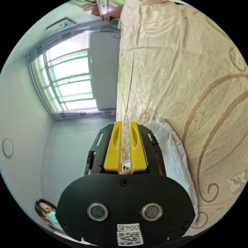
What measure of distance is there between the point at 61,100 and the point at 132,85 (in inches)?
149.93

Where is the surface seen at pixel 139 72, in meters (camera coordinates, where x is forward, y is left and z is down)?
(0.465, -0.106, -0.373)

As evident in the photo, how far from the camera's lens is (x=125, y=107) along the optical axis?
1.026 meters

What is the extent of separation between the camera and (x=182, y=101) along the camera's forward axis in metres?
0.188

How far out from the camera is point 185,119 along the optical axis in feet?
0.595

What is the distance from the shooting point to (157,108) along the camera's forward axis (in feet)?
1.063

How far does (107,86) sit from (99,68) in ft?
2.311

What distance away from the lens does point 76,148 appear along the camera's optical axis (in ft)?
8.573

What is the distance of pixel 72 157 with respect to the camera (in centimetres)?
237.2

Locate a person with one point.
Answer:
[48,212]

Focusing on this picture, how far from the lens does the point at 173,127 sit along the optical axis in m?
0.236

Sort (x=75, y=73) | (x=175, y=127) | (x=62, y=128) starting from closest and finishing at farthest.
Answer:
(x=175, y=127) → (x=75, y=73) → (x=62, y=128)

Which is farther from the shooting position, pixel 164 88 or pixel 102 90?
pixel 102 90

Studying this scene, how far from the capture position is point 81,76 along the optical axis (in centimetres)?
221.5

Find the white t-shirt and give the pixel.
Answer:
(172,161)

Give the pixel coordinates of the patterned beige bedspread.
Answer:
(190,75)

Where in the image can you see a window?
[69, 80]

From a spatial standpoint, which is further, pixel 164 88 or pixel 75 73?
pixel 75 73

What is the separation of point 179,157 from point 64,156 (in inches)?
140.71

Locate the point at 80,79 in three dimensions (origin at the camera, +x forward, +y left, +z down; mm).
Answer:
(2275, 1615, -1667)

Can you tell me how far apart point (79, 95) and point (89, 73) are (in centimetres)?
118.8
